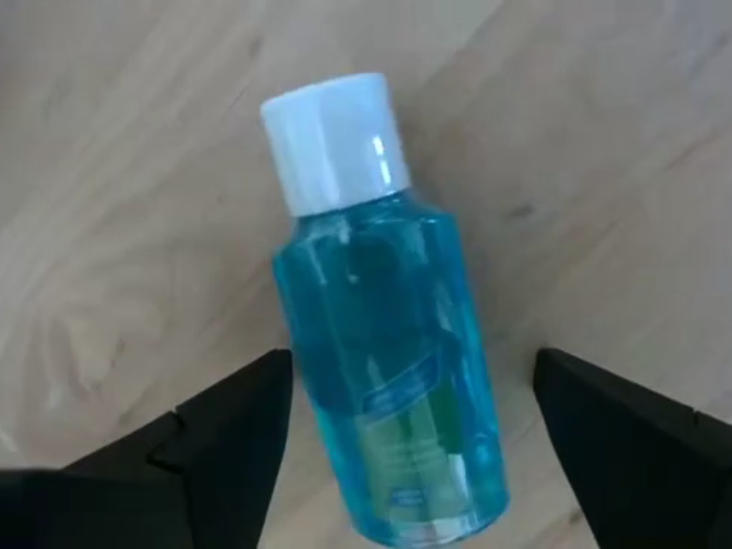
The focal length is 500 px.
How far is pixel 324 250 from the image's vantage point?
80 millimetres

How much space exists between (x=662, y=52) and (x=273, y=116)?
6.5cm

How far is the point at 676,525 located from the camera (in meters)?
0.07

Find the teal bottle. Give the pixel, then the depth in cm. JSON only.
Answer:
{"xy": [386, 351], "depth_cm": 8.2}

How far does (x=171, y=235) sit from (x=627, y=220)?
8.8 centimetres

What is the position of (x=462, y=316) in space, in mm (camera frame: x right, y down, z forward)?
(17, 7, 84)

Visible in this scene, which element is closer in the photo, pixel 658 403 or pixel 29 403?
pixel 658 403

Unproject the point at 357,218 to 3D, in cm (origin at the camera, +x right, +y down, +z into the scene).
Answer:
(-0.1, -0.9, 7.9)

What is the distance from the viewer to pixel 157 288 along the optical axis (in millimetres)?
104

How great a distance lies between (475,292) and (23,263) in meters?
0.10

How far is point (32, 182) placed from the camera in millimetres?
99

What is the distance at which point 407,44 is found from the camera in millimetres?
85

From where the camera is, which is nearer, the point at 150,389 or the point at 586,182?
the point at 586,182

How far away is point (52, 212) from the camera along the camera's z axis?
0.330ft

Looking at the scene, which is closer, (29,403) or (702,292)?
(702,292)

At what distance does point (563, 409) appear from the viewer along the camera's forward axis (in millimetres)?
94

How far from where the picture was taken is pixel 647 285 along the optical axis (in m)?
0.09

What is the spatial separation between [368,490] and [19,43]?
0.10 metres
